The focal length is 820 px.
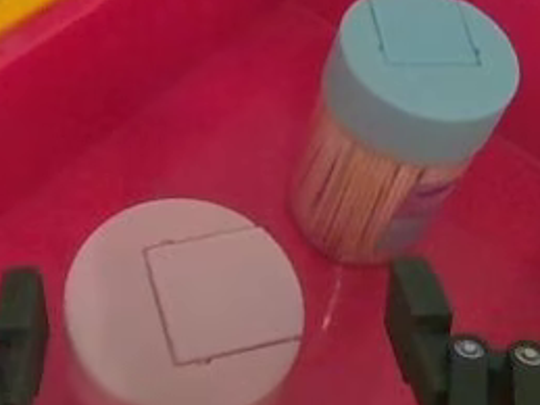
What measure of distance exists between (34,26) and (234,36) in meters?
0.106

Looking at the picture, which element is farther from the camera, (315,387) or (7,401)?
(315,387)

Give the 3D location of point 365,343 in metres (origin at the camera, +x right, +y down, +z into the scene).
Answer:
(0.028, 0.042, 0.259)

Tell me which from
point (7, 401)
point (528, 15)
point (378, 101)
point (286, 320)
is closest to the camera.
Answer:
point (7, 401)

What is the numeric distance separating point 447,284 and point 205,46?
0.117 m

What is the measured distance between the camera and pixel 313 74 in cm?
30.9

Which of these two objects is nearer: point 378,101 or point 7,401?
point 7,401

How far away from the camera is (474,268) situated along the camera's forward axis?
278 mm

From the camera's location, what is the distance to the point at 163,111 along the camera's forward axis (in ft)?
0.949

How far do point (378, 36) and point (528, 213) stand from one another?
0.343 feet

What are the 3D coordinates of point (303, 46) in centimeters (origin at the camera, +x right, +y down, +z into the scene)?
(1.3, -6.0, 31.6)

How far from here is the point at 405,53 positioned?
21.7 centimetres

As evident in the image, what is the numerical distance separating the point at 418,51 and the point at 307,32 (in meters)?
0.108

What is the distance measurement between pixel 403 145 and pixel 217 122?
0.308 ft

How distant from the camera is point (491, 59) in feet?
0.726

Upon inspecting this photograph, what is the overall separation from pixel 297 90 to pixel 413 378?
0.159m

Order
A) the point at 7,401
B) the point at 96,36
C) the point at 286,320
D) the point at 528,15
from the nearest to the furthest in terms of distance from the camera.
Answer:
the point at 7,401 → the point at 286,320 → the point at 96,36 → the point at 528,15

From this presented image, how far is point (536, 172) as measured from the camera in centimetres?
30.0

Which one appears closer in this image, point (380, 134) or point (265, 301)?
point (265, 301)

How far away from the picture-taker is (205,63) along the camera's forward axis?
11.93 inches

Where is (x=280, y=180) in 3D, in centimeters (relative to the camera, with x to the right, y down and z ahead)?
(0.3, -0.8, 28.2)

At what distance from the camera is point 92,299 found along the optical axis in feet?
0.539

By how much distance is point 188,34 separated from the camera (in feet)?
0.923
